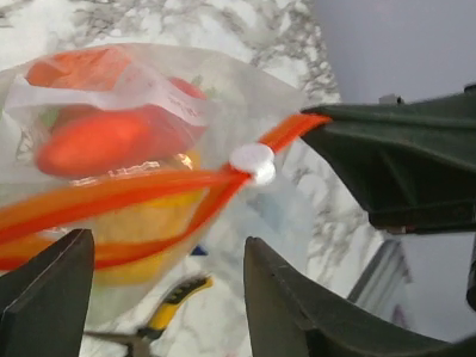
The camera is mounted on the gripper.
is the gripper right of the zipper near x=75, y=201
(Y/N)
Y

